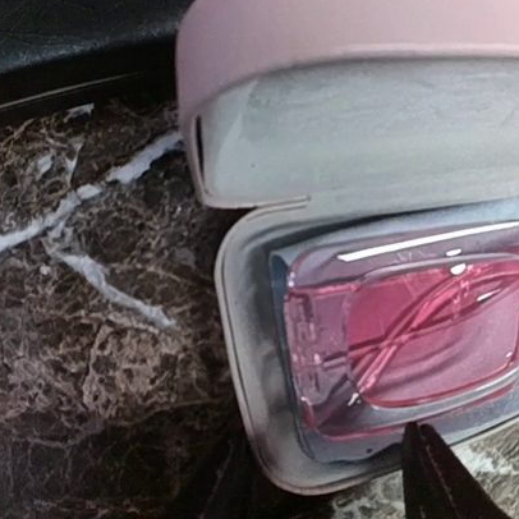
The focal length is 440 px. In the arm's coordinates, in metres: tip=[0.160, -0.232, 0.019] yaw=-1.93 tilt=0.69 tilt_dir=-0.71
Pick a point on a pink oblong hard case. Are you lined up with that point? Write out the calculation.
Pink oblong hard case: at (242, 329)
Going straight down, the gripper lands at: (329, 446)
Error right in the picture ≈ -0.019 m
Error up in the picture ≈ 0.028 m
Picture right, in the arm's axes = (cos(yaw), sin(yaw)) = (cos(-1.93), sin(-1.93)) = (-0.352, -0.936)
Picture up, in the arm's axes = (-sin(yaw), cos(yaw)) = (0.936, -0.352)
Move = error right × picture right + error up × picture up = -0.019 × (-0.352, -0.936) + 0.028 × (0.936, -0.352) = (0.033, 0.008) m
New position = tip + move = (0.160, -0.232) + (0.033, 0.008) = (0.193, -0.224) m
Distance to move = √(0.033² + 0.008²) = 0.034 m
Lined up (within 0.02 m)? 0.034 ≥ 0.02, so no
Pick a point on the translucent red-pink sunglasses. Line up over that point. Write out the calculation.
Translucent red-pink sunglasses: at (458, 329)
Going straight down, the gripper lands at: (329, 446)
Error right in the picture ≈ 0.028 m
Error up in the picture ≈ 0.027 m
Picture right, in the arm's axes = (cos(yaw), sin(yaw)) = (cos(-1.93), sin(-1.93)) = (-0.352, -0.936)
Picture up, in the arm's axes = (-sin(yaw), cos(yaw)) = (0.936, -0.352)
Move = error right × picture right + error up × picture up = 0.028 × (-0.352, -0.936) + 0.027 × (0.936, -0.352) = (0.015, -0.036) m
New position = tip + move = (0.160, -0.232) + (0.015, -0.036) = (0.175, -0.268) m
Distance to move = √(0.015² + (-0.036)²) = 0.039 m
Already lined up (within 0.02 m)? 0.039 ≥ 0.02, so no
